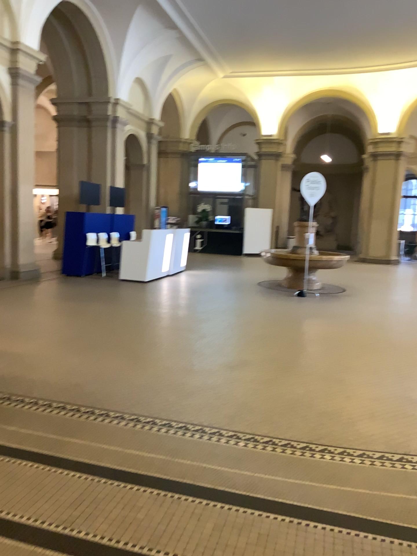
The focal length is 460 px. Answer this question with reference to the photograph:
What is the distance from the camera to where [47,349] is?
478cm

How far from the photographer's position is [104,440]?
10.1 ft

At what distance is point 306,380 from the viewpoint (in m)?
4.39

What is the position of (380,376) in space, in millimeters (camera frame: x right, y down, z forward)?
(1709, 1029, 4586)

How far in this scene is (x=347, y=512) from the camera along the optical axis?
2.44 m

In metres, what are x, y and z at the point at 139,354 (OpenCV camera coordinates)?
(-0.72, 0.87, 4.88)

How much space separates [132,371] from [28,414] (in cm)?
118

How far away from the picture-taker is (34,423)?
3268 millimetres

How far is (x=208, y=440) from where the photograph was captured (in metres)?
3.15

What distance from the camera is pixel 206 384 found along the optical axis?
4.19m

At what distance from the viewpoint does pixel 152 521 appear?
7.50ft

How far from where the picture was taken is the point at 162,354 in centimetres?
494

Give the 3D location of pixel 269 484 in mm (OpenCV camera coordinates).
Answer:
(354, 1220, 2658)

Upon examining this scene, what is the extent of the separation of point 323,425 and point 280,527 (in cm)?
127

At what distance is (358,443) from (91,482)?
1802 millimetres

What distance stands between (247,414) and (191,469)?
0.93 m
